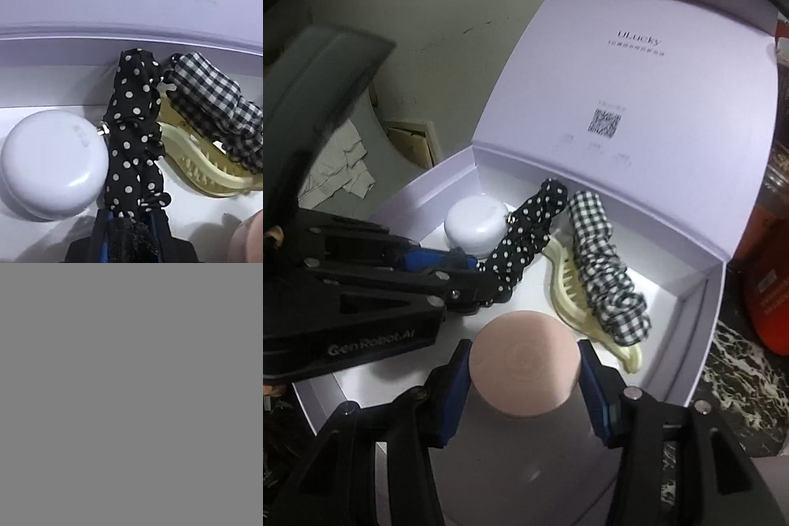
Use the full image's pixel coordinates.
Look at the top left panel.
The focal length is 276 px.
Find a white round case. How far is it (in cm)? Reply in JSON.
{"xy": [56, 166], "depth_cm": 11.1}
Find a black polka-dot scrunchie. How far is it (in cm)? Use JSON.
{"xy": [134, 125], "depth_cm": 12.5}
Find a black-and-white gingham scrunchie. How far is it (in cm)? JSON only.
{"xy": [234, 112], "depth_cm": 12.7}
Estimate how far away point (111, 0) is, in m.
0.119
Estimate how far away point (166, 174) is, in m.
0.158
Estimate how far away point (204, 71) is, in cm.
12.9
